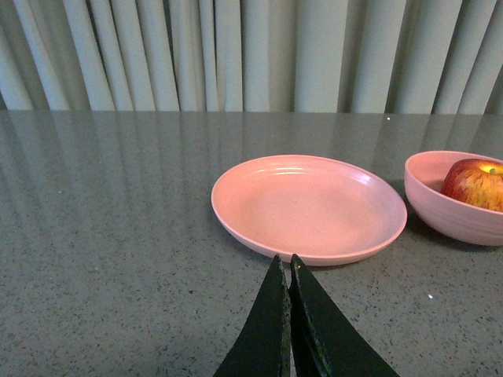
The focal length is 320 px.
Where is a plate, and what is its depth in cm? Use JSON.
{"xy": [309, 207], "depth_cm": 34.2}
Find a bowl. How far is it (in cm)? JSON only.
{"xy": [456, 206], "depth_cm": 26.2}
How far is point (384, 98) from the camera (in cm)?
68.3
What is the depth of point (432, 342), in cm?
20.8
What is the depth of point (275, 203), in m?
0.347
